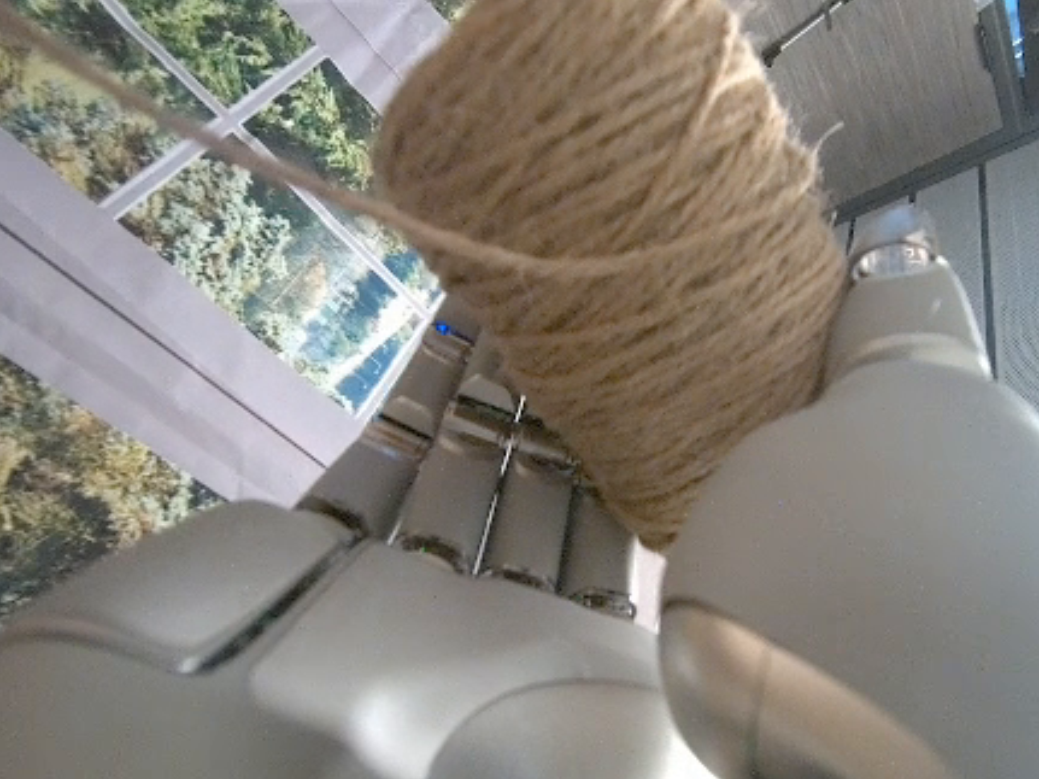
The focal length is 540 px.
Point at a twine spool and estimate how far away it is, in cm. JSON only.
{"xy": [584, 143], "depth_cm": 6.8}
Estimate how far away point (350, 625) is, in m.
0.062
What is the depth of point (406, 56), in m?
0.533
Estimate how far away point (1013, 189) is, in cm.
162.0
